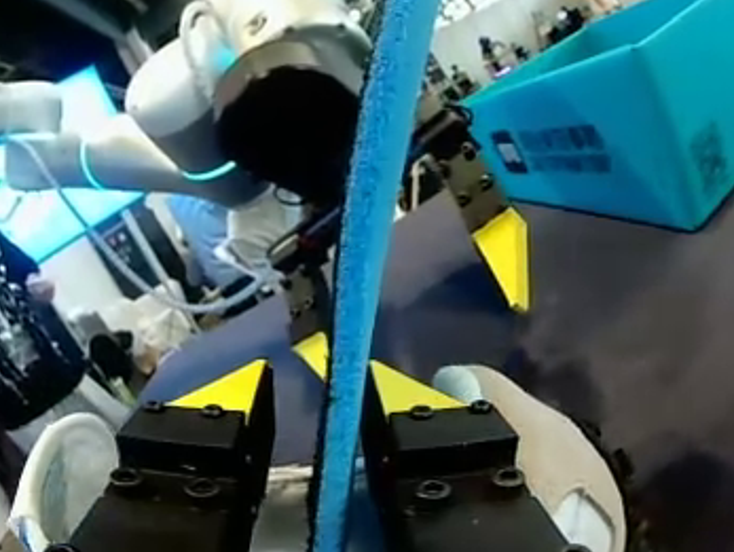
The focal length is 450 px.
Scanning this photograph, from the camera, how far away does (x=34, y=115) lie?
469mm

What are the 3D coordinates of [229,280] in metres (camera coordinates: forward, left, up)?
(3.079, 0.974, -0.045)

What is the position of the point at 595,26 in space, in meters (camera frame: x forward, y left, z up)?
(0.538, -0.363, 0.358)

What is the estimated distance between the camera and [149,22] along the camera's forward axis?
211.10 inches

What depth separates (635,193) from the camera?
12.28 inches

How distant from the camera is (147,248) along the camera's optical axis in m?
3.939

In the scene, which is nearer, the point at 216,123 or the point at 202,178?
the point at 216,123

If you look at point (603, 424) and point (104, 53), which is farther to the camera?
point (104, 53)

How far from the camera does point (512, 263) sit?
0.172 metres

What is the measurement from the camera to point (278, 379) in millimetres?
476

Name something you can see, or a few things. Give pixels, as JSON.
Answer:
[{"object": "insole", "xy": [379, 166]}]

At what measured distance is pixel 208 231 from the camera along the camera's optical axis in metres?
2.885

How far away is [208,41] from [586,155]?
1.097ft

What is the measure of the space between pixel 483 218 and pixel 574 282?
0.186 m

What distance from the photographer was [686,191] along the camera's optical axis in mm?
257

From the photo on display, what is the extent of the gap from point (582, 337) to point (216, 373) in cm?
49.2

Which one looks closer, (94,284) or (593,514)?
(593,514)

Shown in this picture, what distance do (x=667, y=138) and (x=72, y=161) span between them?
0.618 meters
